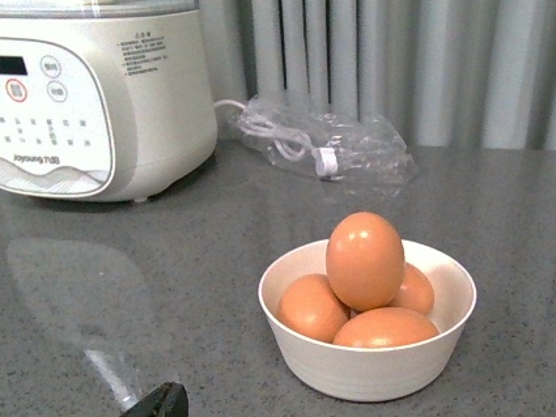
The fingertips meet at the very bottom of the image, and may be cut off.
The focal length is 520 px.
In the gripper's forward direction, the gap from the tips to the brown egg seen at (365, 260) measures 15.8 cm.
The approach-axis offset between the TCP and the white bowl seen at (368, 370) is 11.8 cm.
